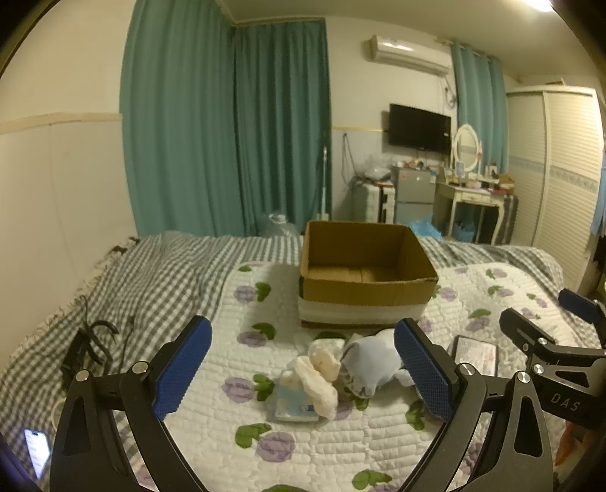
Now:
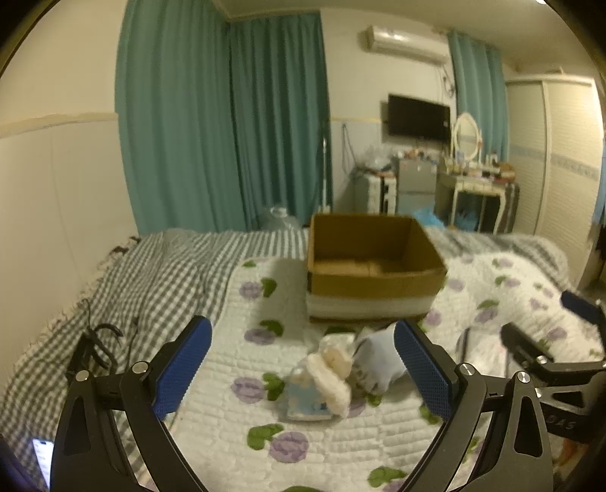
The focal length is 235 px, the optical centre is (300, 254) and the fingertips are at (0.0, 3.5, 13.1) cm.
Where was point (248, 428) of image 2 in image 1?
[236, 427]
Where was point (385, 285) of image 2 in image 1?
[376, 292]
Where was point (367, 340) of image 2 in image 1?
[355, 345]
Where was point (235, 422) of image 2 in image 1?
[224, 420]
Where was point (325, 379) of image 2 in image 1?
[313, 381]
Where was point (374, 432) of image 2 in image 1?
[360, 436]
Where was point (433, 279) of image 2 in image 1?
[424, 288]
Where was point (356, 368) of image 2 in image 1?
[344, 372]
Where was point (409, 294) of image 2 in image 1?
[401, 302]
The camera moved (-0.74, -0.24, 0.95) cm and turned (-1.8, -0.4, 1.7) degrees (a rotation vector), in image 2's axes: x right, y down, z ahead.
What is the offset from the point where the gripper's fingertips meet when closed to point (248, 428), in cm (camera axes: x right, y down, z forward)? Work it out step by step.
Same point in image 1: (236, 427)
Lens distortion: too large to triangulate
Depth: about 21.3 cm
Right of the camera: about -6.1 cm
Down from the camera: about 20.4 cm
From the fingertips = (right, down, depth) - fingertips = (-6.1, 20.4, 21.3) - (0.0, 3.5, 13.1) = (-6.1, 16.9, 8.2) cm
Between the fingers? no
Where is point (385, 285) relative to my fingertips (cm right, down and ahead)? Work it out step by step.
Same point in image 1: (376, 292)
Lens distortion: small
Without the rotation = (376, 292) rotated by (1.8, 0.4, -1.7) degrees = (378, 282)
Shift in x = 378 - 385 = -7 px, too small to triangulate
Depth: about 31.1 cm
Right of the camera: about 11.8 cm
Down from the camera: about 4.3 cm
From the fingertips = (right, down, depth) - fingertips = (11.8, 4.3, 31.1) - (0.0, 3.5, 13.1) = (11.8, 0.8, 18.0) cm
Between the fingers? no
